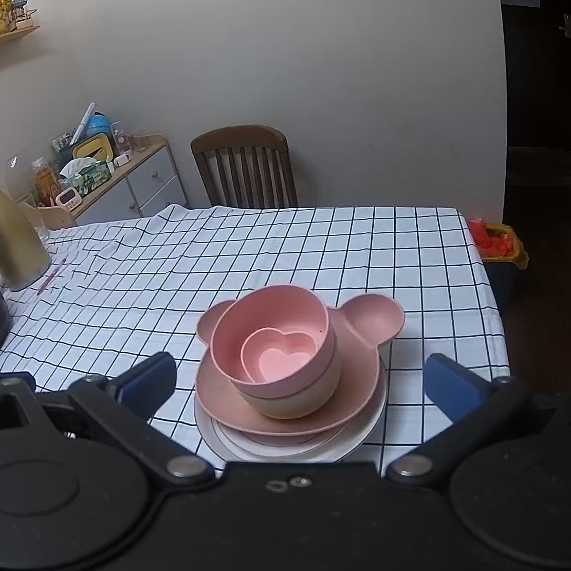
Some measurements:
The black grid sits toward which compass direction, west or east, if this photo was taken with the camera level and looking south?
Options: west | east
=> east
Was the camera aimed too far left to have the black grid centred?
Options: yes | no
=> no
